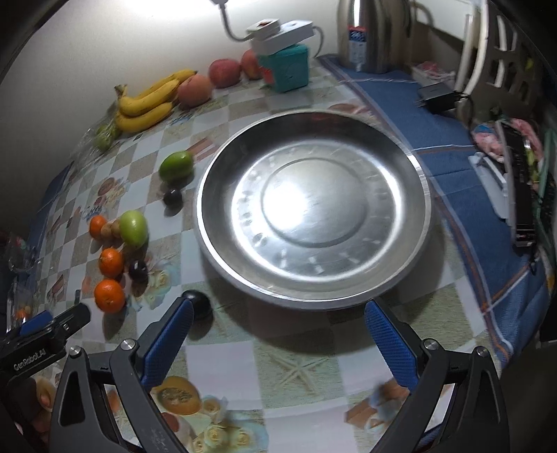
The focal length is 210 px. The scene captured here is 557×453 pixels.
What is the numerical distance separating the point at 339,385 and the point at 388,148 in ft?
0.789

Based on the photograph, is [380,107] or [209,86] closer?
[380,107]

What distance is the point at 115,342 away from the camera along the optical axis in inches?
7.00

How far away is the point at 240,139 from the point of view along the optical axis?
23.2 cm

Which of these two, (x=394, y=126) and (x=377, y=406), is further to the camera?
(x=394, y=126)

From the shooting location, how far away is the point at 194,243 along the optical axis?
0.216m

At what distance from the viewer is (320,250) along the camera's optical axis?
0.627ft

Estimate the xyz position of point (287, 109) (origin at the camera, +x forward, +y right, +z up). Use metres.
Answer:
(0.291, 0.016, 0.205)

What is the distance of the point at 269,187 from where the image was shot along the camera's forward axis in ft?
0.751

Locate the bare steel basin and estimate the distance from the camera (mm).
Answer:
(414,174), 178 mm

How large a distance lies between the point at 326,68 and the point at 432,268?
45.5 centimetres

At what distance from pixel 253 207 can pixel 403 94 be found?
0.373m

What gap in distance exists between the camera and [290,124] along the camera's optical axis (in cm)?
24.1

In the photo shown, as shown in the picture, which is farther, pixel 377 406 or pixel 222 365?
pixel 222 365

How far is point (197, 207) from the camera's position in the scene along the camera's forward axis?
19.4cm

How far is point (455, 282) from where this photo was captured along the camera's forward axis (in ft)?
0.498

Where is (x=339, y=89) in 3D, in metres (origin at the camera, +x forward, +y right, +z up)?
(0.304, 0.112, 0.271)

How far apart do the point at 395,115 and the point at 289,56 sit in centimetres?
19.7
